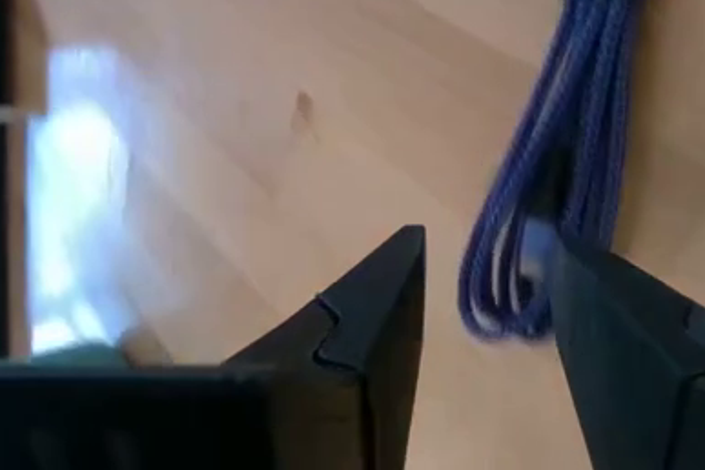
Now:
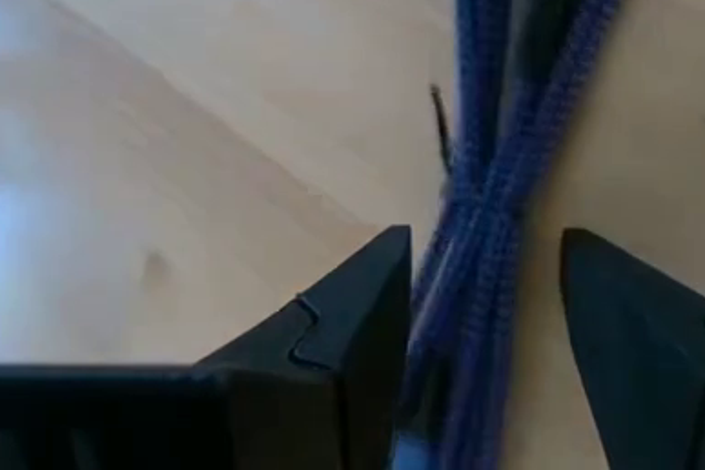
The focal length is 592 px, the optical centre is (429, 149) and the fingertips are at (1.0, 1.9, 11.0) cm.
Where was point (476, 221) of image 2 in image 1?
[593, 14]
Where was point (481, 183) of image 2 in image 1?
out of view
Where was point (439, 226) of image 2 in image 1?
[559, 29]
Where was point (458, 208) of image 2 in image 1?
[576, 4]
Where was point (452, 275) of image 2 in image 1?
[571, 71]
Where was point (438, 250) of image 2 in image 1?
[557, 53]
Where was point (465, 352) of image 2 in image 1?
[583, 144]
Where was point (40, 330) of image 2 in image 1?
[214, 177]
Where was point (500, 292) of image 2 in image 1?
[616, 78]
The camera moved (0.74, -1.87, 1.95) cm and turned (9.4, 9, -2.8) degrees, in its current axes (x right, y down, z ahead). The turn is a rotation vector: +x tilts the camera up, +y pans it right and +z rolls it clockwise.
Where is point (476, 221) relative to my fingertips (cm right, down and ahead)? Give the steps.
In image 1: (593, 14)
Lens distortion: small
Without the rotation = (593, 14) rotated by (-9.4, -9, 2.8) degrees = (497, 121)
Disparity in y = 121 − 221 = -100 px
Pixels from centre = 121 − 149 = -28 px
Depth = (focal length × move down − pixels from centre × move ahead) ÷ disparity = (592 × (-1.87) − (-28) × 1.95) ÷ (-100) = (-1107.04 − (-54.6)) ÷ (-100) = -1052.44 ÷ (-100) = 10.5 cm
Right of the camera = (x − centre x) × depth ÷ focal length = (476 − 429) × 10.5 ÷ 592 = 0.8 cm
Down from the camera = (y − centre y) × depth ÷ focal length = (221 − 149) × 10.5 ÷ 592 = 1.3 cm
From the fingertips = (right, down, depth) − fingertips = (0.8, 1.3, 10.5) − (1.0, 1.9, 11.0) = (-0.2, -0.6, -0.5) cm
Would the fingertips close on that exact spot? yes
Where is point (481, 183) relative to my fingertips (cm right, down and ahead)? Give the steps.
In image 1: out of view, so can't triangulate
Depth ≈ 11.1 cm
Right of the camera = (x − centre x) × depth ÷ focal length = (481 − 429) × 11.1 ÷ 592 = 1.0 cm
Down from the camera = (y − centre y) × depth ÷ focal length = (183 − 149) × 11.1 ÷ 592 = 0.6 cm
From the fingertips = (right, down, depth) − fingertips = (1.0, 0.6, 11.1) − (1.0, 1.9, 11.0) = (0.0, -1.3, 0.1) cm
Would the fingertips close on that exact spot? maybe
